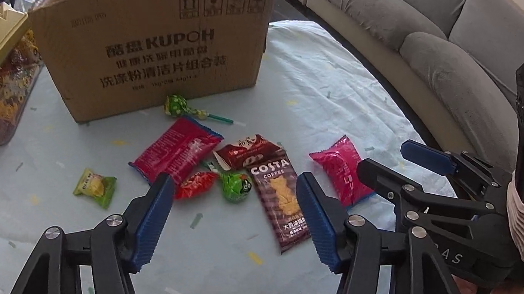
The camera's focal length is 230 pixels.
Operator: Would turning the camera to the right make the yellow-green candy @ (93, 185) drift toward the edge of the frame?
Robot: Yes.
Operator: The green lollipop would end up on which side, left or right, if the picture were turned through 360°?
Robot: Left.
Operator: If this photo were mirrored left-to-right, would the yellow-green candy @ (93, 185) appear on the left or right of the green lollipop?
Robot: Right.
Operator: If y increases upward from the bottom of the image, is the y of the green lollipop minus the y of the yellow-green candy @ (93, 185) positive or negative?
Robot: Positive.
Operator: Suppose a half-photo thumbnail must exclude the part of the open cardboard box @ (162, 42). Which half, left or right, should it show?
Robot: Right.
